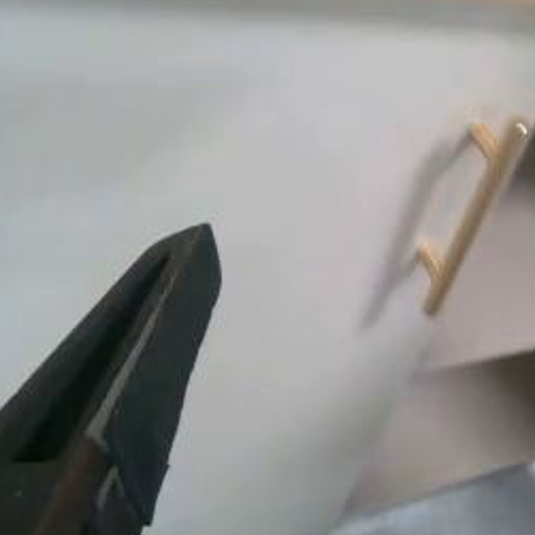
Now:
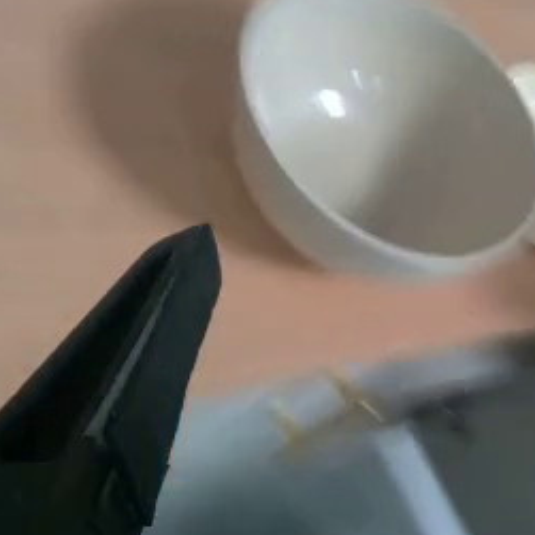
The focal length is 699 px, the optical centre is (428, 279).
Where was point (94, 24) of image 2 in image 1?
out of view
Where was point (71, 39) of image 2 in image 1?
out of view
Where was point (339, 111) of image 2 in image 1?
out of view
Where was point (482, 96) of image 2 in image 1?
out of view
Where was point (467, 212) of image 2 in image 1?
out of view
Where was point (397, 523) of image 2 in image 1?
out of view
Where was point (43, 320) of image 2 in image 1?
out of view
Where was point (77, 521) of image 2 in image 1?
on the gripper
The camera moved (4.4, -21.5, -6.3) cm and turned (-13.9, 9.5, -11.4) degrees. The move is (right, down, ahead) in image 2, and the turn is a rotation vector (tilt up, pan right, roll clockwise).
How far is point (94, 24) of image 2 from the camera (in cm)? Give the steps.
Same point in image 1: out of view, so can't triangulate
Depth by eye ~ 28.4 cm
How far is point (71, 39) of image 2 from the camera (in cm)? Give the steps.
Same point in image 1: out of view, so can't triangulate
Depth by eye ~ 27.5 cm
